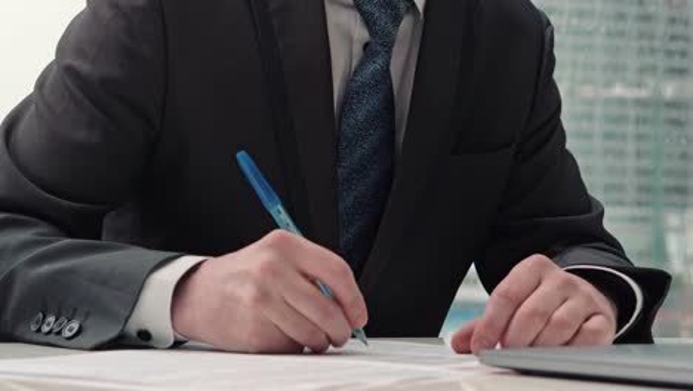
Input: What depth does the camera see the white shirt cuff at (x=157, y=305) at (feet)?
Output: 3.5 feet
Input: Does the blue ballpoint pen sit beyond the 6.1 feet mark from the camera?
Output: Nope
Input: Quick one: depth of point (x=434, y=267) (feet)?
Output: 4.5 feet
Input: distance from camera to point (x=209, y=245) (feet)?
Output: 4.3 feet
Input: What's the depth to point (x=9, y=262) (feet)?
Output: 3.7 feet
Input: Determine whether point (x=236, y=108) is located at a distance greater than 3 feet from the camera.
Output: Yep
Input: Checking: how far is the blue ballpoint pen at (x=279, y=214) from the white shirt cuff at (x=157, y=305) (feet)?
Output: 0.3 feet
